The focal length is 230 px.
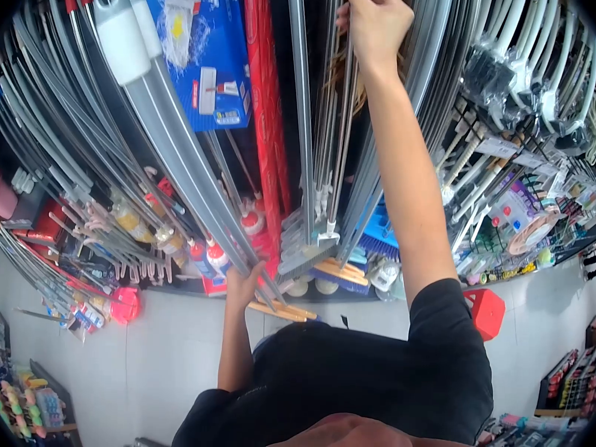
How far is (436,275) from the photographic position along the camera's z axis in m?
0.277

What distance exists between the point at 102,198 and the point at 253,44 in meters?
0.878

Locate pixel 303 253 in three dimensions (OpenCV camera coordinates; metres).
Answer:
(0.022, 0.113, 0.879)

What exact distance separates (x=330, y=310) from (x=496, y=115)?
1.494 meters

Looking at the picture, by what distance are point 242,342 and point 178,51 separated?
0.565 m

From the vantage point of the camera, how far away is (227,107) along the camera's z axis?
381 mm

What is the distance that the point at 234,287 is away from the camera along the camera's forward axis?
447 millimetres

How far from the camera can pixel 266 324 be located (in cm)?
149.9

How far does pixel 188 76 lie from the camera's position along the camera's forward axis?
0.302m

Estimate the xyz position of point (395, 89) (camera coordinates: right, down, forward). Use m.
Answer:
(0.105, -0.143, 0.199)

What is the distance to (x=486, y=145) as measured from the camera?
0.886ft

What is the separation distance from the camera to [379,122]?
0.792ft

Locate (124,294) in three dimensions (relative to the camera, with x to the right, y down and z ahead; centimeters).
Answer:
(-143.8, 58.5, 144.1)

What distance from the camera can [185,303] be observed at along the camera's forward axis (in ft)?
5.036

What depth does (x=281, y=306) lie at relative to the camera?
1.058m
